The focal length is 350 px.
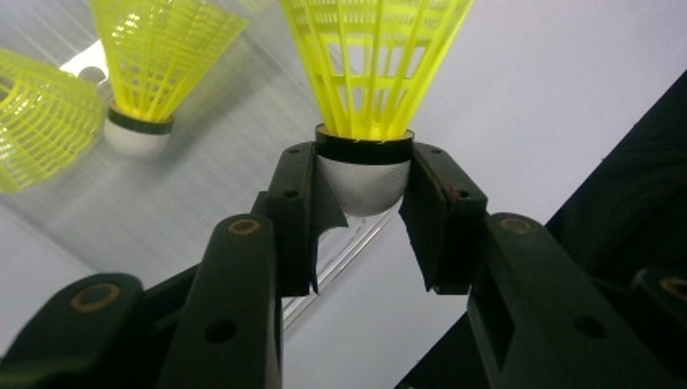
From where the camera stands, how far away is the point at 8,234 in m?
0.174

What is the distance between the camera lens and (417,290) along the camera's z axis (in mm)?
235

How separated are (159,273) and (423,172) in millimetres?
165

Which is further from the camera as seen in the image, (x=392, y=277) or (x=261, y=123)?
(x=392, y=277)

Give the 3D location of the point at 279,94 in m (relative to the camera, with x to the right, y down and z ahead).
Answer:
(-0.036, -0.056, 0.198)

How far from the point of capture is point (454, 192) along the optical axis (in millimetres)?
82

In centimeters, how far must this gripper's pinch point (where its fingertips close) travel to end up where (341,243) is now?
11.6

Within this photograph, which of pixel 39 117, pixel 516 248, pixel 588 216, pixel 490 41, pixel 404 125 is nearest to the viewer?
pixel 516 248

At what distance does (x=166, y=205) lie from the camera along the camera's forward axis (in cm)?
19.0

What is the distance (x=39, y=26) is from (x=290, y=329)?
20.4cm

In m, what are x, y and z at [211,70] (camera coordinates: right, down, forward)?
(-0.071, -0.066, 0.187)

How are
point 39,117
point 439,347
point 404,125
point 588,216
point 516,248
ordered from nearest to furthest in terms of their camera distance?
1. point 516,248
2. point 404,125
3. point 39,117
4. point 439,347
5. point 588,216

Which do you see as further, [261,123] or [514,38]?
[514,38]

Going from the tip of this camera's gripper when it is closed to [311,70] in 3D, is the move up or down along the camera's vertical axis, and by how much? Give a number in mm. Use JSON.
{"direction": "up", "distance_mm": 28}

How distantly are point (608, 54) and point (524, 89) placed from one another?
7.4 centimetres

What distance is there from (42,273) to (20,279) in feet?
0.033

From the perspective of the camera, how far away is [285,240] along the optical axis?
0.080 m

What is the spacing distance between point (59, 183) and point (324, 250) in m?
0.144

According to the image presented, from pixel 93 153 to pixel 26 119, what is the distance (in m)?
0.029

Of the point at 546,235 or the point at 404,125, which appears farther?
the point at 404,125

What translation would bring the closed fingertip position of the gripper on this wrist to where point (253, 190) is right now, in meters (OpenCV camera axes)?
(-0.056, 0.002, 0.093)

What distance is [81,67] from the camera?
173mm

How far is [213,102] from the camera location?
0.622 ft

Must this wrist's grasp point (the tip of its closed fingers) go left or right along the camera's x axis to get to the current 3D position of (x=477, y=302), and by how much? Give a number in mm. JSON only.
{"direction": "right", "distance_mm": 26}

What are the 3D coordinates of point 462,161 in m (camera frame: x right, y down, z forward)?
(0.078, -0.022, 0.232)

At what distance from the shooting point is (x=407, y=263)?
0.231 metres

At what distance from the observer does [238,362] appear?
4.6cm
